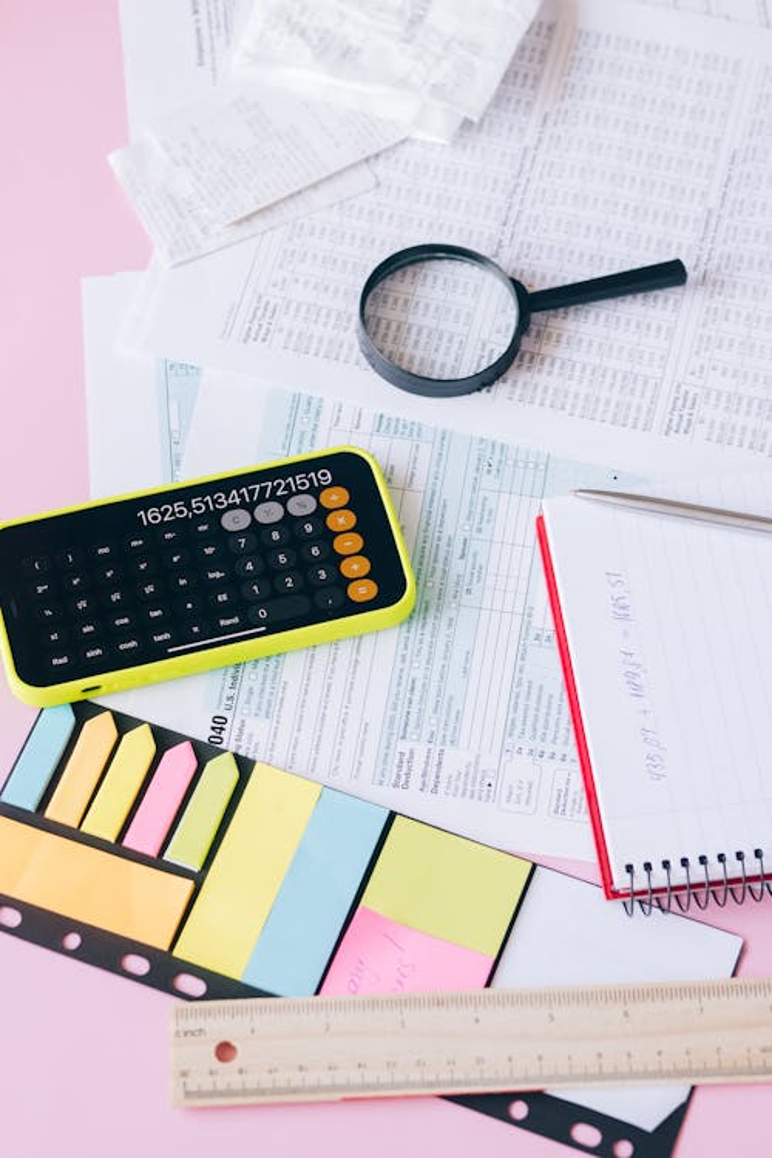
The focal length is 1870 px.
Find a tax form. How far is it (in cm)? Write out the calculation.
Position in the image: (420, 673)
Edge pixels: (291, 391), (513, 849)
Apparent size = sqrt((513 - 291)^2 + (849 - 391)^2) = 509 px
True size: about 19.0 cm
Distance from the camera = focal length * true size / apparent size = 1870 * 19.0 / 509 = 69.8 cm
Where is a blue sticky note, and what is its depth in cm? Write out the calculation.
Position in the image: (315, 896)
Edge pixels: (272, 992), (358, 800)
Apparent size = sqrt((358 - 272)^2 + (992 - 800)^2) = 210 px
True size: about 7.5 cm
Distance from the camera = focal length * true size / apparent size = 1870 * 7.5 / 210 = 66.8 cm
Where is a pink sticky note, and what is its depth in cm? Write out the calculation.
Position in the image: (400, 961)
Edge pixels: (335, 954), (491, 967)
Apparent size = sqrt((491 - 335)^2 + (967 - 954)^2) = 157 px
True size: about 5.5 cm
Distance from the camera = focal length * true size / apparent size = 1870 * 5.5 / 157 = 65.5 cm
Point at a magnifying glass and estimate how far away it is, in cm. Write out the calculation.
Position in the image: (465, 314)
Edge pixels: (357, 335), (684, 274)
Apparent size = sqrt((684 - 357)^2 + (335 - 274)^2) = 333 px
True size: about 13.1 cm
Distance from the camera = focal length * true size / apparent size = 1870 * 13.1 / 333 = 73.6 cm
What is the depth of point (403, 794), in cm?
68.0
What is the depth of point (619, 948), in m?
0.66
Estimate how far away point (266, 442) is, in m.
0.72
